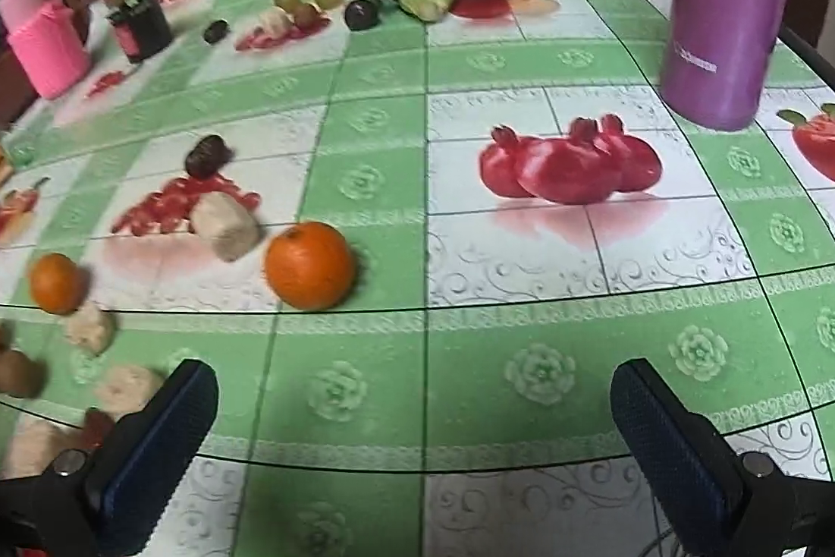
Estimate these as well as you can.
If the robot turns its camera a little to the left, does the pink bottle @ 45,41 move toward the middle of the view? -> yes
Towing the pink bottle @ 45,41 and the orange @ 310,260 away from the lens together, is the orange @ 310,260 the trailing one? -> yes
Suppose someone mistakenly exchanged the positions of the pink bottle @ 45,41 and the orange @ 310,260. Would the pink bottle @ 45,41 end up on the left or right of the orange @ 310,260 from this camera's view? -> right
